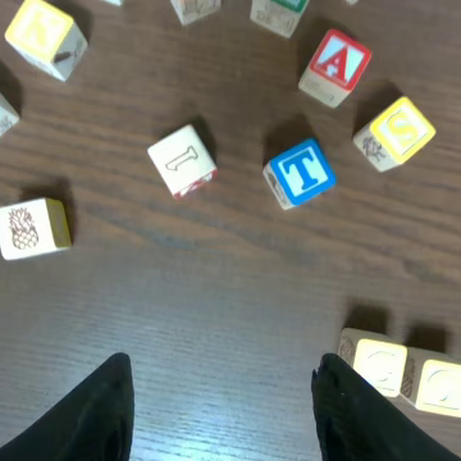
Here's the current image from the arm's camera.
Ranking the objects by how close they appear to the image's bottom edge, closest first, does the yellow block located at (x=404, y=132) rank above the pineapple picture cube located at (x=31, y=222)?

no

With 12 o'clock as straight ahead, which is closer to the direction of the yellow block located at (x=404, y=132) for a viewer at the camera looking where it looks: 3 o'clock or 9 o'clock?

3 o'clock

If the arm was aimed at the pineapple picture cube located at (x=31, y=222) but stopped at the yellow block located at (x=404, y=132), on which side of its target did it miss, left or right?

right

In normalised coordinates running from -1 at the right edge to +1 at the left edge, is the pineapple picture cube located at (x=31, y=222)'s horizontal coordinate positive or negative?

positive

